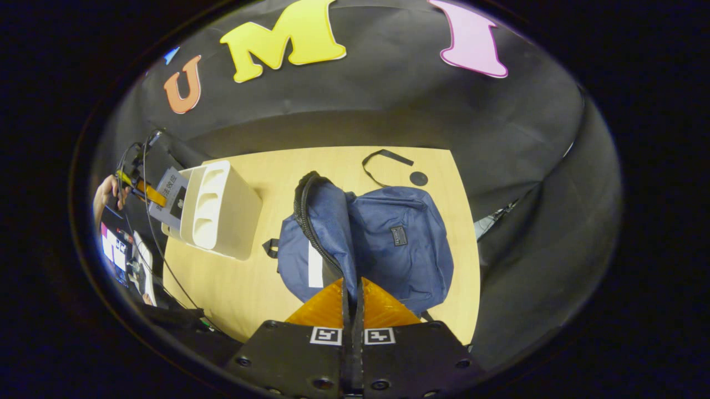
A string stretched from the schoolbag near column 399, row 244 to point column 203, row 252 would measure 65.4 centimeters.
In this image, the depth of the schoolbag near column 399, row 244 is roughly 39.6 centimeters.
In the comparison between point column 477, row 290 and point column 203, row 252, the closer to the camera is point column 477, row 290.
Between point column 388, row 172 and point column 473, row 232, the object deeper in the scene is point column 388, row 172.
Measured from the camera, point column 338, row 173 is 55.6 centimeters away.
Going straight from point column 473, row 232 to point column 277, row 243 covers 53.0 centimeters.
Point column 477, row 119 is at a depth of 36.9 centimeters.
